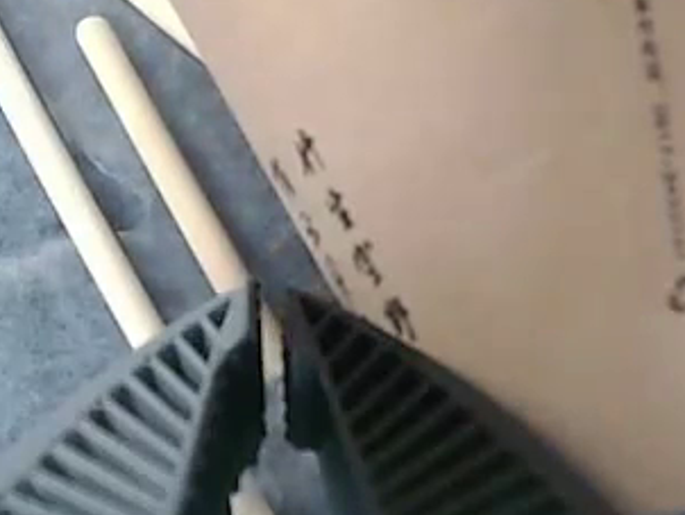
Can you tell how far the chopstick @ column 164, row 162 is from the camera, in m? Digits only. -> 0.156
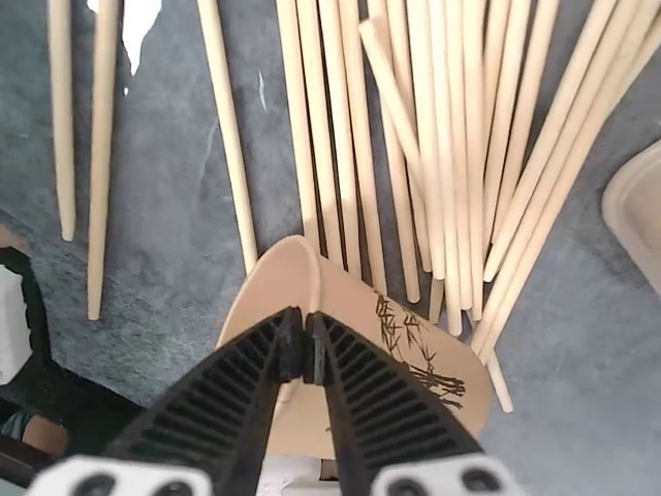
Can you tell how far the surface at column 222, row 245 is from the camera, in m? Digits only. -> 0.189
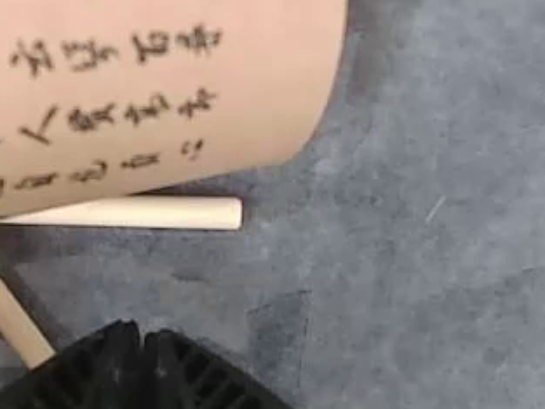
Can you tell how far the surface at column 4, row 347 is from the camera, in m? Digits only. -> 0.141
